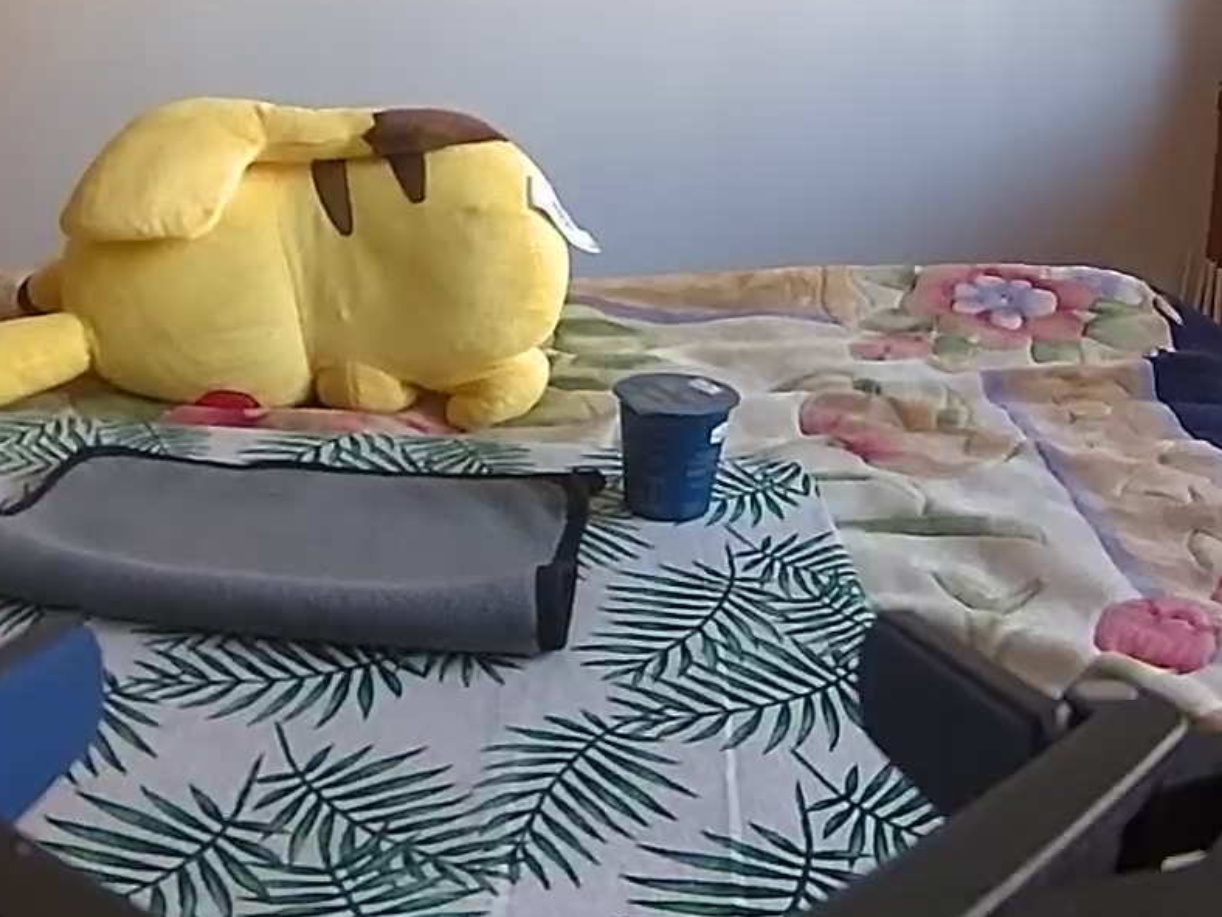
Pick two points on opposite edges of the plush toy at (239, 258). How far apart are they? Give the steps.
Actual size ≈ 21.2 cm
Edges: (235, 392), (244, 102)
Size in the image = sqrt((244 - 235)^2 + (392 - 102)^2) = 290 px
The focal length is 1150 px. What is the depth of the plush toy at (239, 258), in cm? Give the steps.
Distance from the camera = focal length * actual size / size in the image = 1150 * 21.2 / 290 = 84.1 cm
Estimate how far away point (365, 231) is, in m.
0.80
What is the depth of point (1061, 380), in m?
0.86
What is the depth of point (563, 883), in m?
0.34
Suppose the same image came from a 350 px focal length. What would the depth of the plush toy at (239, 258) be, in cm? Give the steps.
Distance from the camera = focal length * actual size / size in the image = 350 * 21.2 / 290 = 25.6 cm
